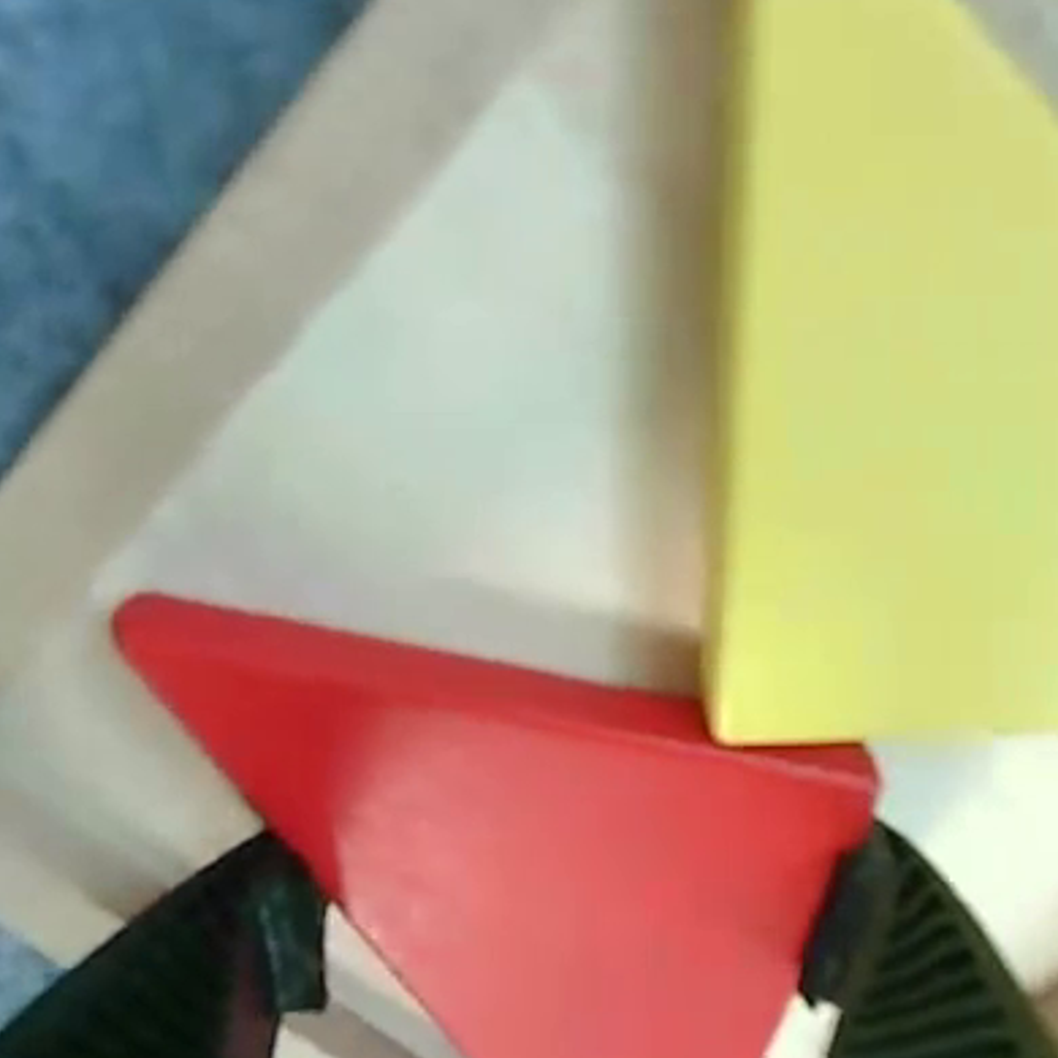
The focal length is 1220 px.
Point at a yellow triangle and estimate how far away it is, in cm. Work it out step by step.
Pixel: (942, 402)
Edge pixels: (1001, 50), (1001, 731)
Span in pixels = 731 − 50 = 681 px
True span ≈ 4.9 cm
Depth = focal length × true span ÷ span in pixels = 1220 × 4.9 ÷ 681 = 8.8 cm
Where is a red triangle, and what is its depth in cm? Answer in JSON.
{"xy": [484, 828], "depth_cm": 10.8}
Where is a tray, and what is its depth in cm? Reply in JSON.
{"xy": [25, 565], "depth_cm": 9.9}
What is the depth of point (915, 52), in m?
0.074
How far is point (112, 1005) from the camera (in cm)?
9.1
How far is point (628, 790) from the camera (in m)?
0.105
